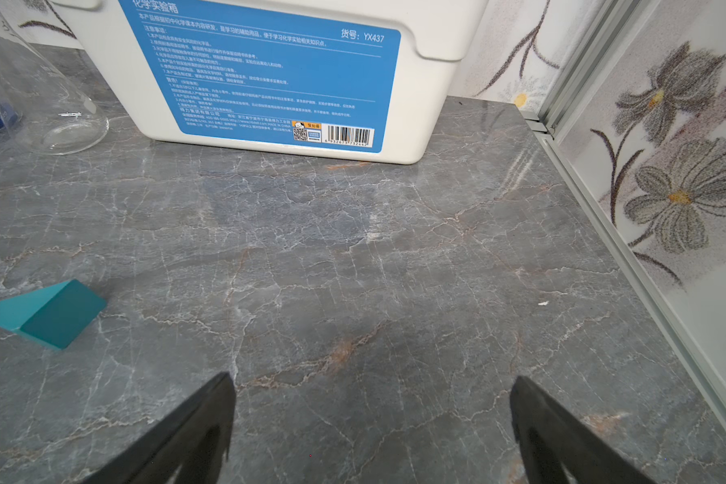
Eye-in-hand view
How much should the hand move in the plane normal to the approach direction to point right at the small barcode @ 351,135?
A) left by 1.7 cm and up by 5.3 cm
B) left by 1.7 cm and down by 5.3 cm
A
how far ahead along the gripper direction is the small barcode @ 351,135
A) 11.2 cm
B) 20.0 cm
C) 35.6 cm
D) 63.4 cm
B
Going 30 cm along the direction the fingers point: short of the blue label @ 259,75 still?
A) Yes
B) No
B
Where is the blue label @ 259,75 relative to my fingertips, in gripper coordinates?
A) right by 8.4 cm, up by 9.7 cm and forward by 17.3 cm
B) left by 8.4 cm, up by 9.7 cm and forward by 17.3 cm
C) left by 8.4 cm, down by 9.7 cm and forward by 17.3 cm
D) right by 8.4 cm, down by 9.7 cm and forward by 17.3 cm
B
